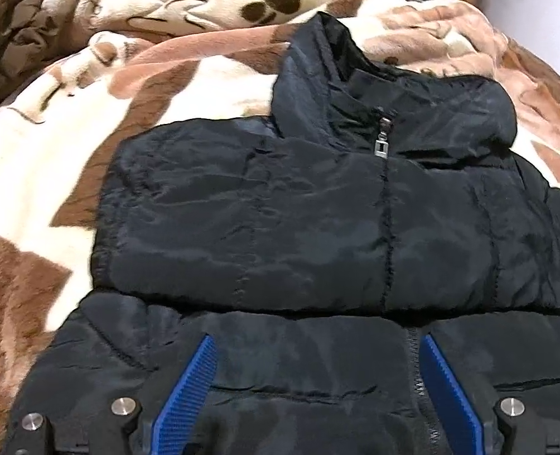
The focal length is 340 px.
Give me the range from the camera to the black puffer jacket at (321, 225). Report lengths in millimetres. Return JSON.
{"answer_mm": 233}
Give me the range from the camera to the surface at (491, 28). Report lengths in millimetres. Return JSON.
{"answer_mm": 654}
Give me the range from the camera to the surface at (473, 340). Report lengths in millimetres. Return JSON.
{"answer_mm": 205}
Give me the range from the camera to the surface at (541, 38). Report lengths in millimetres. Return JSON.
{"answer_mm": 1359}
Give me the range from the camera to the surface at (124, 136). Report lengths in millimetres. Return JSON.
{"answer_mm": 368}
